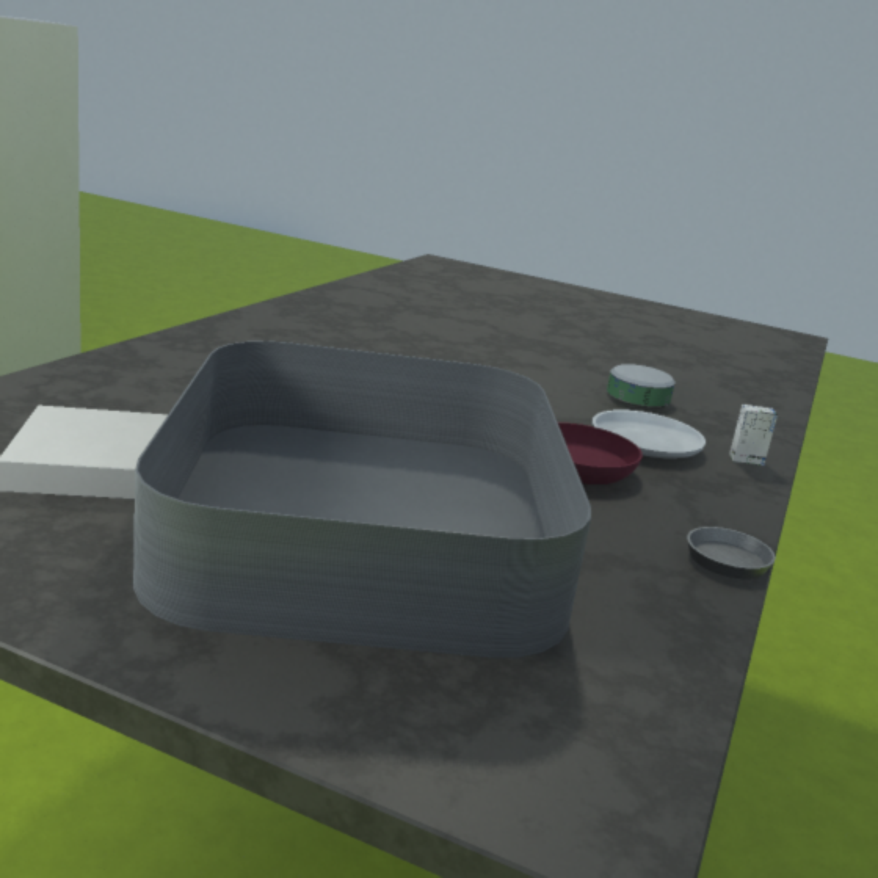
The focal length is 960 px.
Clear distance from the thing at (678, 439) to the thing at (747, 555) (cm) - 18 cm
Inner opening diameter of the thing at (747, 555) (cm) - 7 cm
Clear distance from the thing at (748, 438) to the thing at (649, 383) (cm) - 15 cm
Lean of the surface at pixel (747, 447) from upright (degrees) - 0 deg
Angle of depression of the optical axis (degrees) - 21 deg
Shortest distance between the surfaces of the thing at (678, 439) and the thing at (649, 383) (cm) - 6 cm
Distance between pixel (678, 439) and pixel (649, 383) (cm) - 12 cm
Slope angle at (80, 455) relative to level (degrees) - 0 deg
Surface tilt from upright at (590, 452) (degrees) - 88 deg
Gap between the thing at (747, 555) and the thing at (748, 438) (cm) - 23 cm
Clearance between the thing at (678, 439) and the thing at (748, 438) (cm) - 3 cm
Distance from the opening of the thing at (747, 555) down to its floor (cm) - 1 cm
